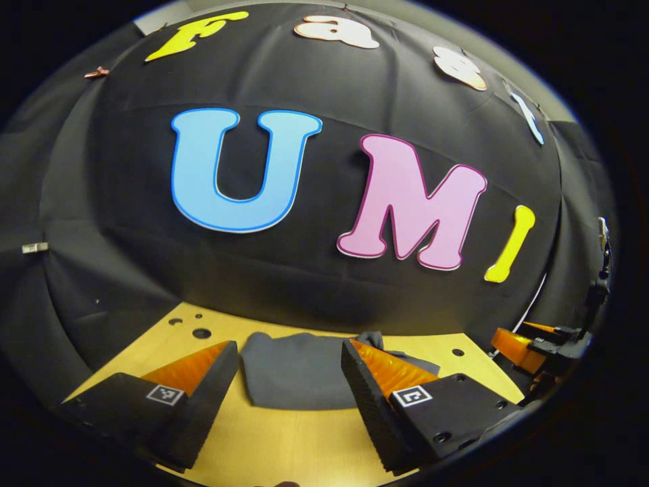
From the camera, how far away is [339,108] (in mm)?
372

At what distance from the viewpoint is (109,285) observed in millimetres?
409

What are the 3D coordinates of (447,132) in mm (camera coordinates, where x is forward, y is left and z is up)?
(395, -309, 297)

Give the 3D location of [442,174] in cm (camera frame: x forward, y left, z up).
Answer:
(42.7, -28.0, 17.8)

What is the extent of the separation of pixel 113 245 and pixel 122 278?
0.123 m

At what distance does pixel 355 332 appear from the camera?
1.931 feet

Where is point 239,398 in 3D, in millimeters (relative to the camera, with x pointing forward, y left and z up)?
(290, 147, -339)

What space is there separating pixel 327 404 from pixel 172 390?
0.376 meters

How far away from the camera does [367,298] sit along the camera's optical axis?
0.536m

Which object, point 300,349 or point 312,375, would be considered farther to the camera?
point 300,349

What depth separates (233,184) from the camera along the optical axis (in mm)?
411

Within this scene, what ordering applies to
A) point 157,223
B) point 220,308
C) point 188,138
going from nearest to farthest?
point 188,138 → point 157,223 → point 220,308

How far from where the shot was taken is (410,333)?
1.986 ft

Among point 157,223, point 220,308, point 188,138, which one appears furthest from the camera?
point 220,308

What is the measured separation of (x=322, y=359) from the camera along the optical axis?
1.508 ft

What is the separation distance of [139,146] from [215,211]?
31.3 cm

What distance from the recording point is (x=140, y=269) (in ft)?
1.554

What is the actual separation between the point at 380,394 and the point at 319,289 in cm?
45.1

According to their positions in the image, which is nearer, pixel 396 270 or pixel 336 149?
pixel 336 149

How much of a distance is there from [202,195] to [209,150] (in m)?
0.117

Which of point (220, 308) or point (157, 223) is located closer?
point (157, 223)

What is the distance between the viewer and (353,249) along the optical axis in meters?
0.476

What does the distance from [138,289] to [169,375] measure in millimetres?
663
